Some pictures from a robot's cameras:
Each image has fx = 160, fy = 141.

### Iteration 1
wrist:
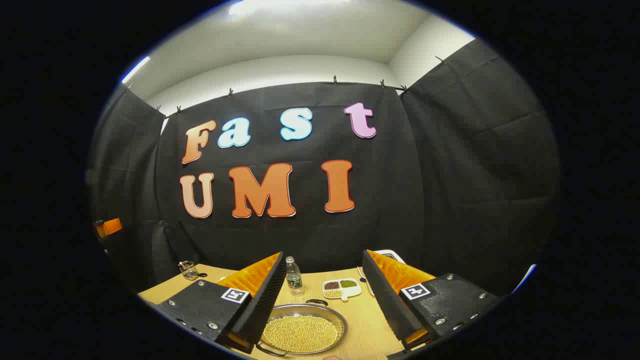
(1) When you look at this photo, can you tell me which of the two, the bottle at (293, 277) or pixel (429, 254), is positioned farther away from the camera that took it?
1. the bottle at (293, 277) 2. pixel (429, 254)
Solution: 2. pixel (429, 254)
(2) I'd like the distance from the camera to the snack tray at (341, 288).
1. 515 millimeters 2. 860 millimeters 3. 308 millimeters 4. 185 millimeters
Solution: 1. 515 millimeters
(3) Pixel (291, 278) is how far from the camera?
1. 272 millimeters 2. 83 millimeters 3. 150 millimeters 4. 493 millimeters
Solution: 4. 493 millimeters

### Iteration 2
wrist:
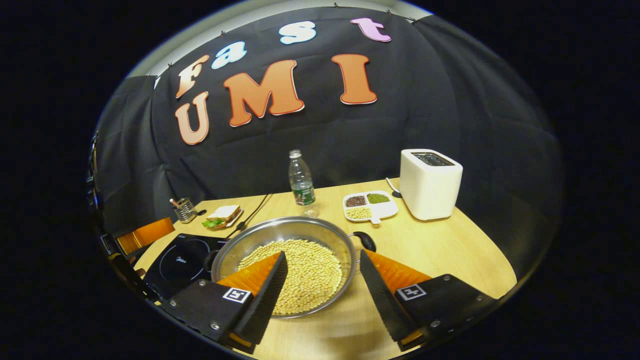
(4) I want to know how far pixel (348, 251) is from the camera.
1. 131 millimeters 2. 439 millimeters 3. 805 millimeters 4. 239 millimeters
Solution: 4. 239 millimeters
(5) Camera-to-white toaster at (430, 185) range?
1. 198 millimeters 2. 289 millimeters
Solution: 2. 289 millimeters
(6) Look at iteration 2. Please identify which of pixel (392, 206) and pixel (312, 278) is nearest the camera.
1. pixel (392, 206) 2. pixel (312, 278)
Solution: 2. pixel (312, 278)

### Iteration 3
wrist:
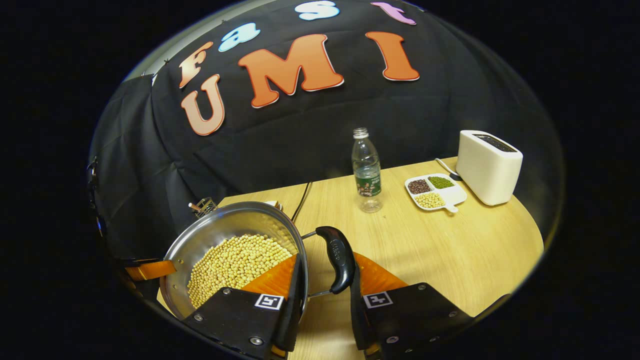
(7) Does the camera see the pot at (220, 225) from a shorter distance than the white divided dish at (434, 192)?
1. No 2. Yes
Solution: 2. Yes
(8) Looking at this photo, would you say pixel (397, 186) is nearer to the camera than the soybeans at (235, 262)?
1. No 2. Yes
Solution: 1. No
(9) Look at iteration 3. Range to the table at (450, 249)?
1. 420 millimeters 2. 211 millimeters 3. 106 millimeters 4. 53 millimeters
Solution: 2. 211 millimeters
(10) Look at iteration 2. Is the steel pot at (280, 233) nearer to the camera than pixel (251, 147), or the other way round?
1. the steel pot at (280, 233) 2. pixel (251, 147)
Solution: 1. the steel pot at (280, 233)
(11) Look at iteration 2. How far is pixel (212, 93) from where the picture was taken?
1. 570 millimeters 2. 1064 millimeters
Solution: 1. 570 millimeters
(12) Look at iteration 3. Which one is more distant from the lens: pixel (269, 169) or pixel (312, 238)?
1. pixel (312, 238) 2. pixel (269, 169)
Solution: 2. pixel (269, 169)
